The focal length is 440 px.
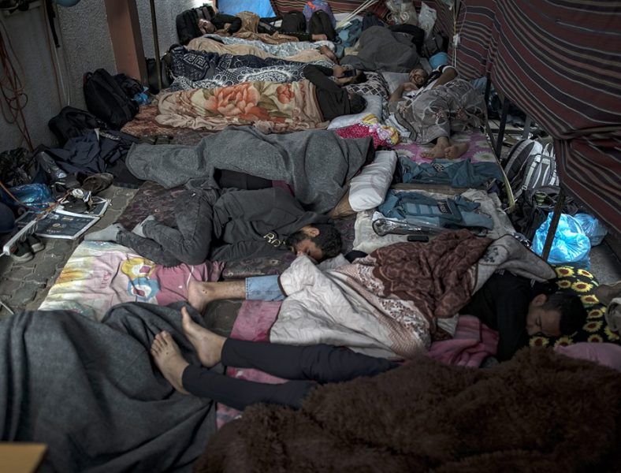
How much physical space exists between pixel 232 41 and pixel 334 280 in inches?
193

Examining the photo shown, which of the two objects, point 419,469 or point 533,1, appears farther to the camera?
point 533,1

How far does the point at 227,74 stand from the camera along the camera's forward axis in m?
4.72

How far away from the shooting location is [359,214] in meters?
2.72

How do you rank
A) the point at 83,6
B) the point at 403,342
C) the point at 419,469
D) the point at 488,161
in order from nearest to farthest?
1. the point at 419,469
2. the point at 403,342
3. the point at 488,161
4. the point at 83,6

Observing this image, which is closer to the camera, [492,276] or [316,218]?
[492,276]

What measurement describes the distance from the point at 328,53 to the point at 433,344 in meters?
4.81

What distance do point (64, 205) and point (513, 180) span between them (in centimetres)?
340

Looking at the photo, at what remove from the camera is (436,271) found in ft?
6.55

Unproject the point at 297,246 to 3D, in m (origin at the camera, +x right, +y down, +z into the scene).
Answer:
(-0.07, 0.05, 2.32)

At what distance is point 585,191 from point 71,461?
210cm

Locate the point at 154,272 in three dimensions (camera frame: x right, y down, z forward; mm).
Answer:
(-821, 188, 2291)

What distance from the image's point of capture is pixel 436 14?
6.48 metres

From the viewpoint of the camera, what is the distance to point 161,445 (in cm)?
142

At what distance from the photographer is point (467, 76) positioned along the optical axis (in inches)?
168

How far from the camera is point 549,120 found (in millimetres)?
2160

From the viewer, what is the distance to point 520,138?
4.70 m

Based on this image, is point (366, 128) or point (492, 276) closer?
point (492, 276)

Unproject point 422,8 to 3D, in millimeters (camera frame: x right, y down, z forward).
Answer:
(1736, -3527, 6750)

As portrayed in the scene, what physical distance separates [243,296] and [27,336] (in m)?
0.91

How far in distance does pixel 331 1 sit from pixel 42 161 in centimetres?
588

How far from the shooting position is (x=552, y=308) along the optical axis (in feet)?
5.86

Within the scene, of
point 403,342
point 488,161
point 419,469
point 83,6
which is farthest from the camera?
point 83,6
